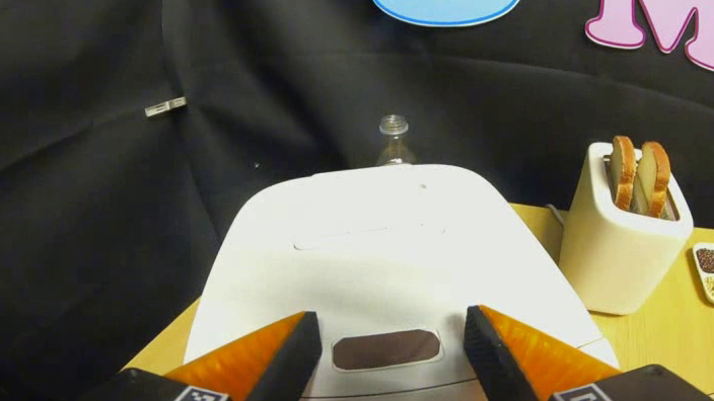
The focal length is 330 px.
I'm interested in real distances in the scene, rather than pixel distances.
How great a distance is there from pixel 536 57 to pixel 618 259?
37.1 cm

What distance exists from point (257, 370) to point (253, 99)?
26.93 inches

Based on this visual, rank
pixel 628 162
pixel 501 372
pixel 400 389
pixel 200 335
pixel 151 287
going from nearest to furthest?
pixel 501 372
pixel 400 389
pixel 200 335
pixel 628 162
pixel 151 287

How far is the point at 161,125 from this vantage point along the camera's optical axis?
0.695 meters

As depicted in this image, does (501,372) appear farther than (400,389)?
No

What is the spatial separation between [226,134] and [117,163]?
0.975ft

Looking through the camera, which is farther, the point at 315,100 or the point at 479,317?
the point at 315,100

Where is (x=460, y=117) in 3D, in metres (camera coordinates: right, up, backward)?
(0.179, 0.163, -0.526)

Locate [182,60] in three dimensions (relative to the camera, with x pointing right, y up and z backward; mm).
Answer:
(-445, 384, -655)

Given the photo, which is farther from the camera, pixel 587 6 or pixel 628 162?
pixel 587 6

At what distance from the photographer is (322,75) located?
1.898 feet

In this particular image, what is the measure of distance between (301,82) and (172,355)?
1.892ft

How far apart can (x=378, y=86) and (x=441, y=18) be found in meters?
0.180

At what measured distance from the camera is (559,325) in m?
0.145

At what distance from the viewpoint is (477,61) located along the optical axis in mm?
458

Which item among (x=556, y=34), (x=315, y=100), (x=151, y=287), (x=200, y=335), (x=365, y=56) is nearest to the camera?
(x=200, y=335)

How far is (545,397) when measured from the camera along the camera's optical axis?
0.228ft

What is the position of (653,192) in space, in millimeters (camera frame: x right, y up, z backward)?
(305, 4, -233)

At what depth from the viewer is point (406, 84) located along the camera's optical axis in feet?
1.740

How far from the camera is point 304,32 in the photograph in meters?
0.539

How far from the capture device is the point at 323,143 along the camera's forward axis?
2.188 feet

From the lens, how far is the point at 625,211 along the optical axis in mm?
262

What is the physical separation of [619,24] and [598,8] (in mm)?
45
